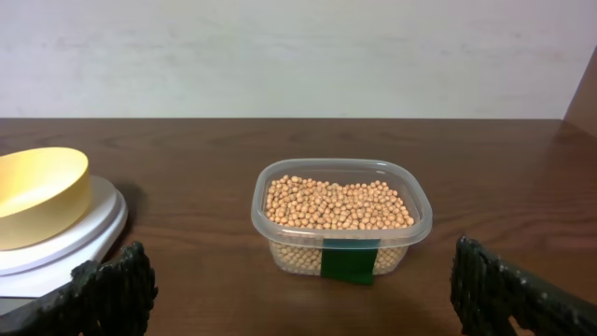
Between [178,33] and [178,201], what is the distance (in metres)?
0.317

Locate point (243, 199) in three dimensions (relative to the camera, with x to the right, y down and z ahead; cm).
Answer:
(-6.7, 4.3, 39.2)

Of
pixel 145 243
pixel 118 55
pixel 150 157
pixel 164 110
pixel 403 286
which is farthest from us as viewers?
pixel 164 110

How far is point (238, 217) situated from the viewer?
36.2cm

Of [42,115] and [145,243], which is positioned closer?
[145,243]

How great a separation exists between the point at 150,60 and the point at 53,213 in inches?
14.80

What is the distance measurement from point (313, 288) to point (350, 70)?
420mm

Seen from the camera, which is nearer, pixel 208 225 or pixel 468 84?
pixel 208 225

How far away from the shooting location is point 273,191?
30.0 centimetres

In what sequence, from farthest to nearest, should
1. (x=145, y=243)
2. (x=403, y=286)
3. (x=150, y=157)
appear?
(x=150, y=157)
(x=145, y=243)
(x=403, y=286)

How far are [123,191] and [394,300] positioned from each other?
359mm

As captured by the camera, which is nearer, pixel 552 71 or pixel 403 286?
pixel 403 286

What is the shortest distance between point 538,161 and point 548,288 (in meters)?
0.522

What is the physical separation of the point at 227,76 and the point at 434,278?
47.6 centimetres

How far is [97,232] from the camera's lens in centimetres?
29.7

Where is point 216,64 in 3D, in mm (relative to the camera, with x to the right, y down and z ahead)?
(-146, -188, 561)

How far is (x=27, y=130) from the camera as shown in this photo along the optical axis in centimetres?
57.6

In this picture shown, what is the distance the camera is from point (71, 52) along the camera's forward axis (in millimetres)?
545

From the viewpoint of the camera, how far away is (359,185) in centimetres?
32.4

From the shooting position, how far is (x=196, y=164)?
46.5 centimetres

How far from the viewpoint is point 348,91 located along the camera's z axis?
0.589 metres

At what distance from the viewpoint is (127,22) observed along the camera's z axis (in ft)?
1.704

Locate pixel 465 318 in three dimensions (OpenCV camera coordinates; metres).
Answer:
(0.050, 0.045, 0.088)
